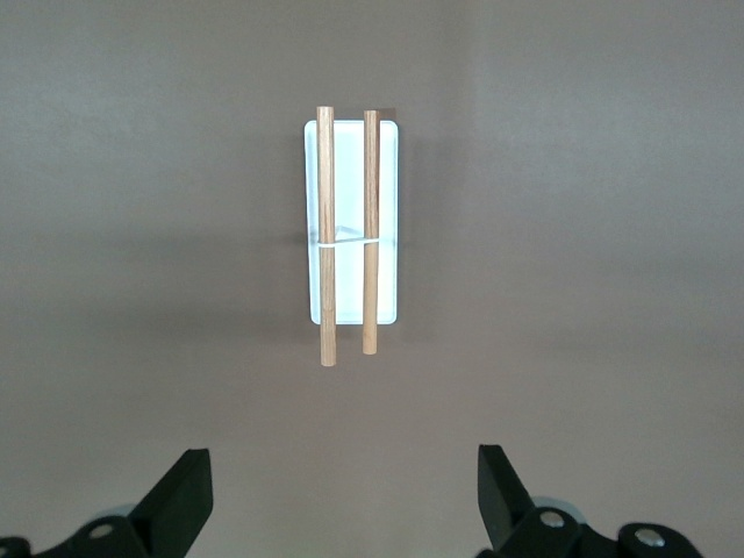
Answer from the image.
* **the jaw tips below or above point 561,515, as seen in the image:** above
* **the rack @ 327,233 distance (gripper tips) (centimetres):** 26.5
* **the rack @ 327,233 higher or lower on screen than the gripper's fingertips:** higher
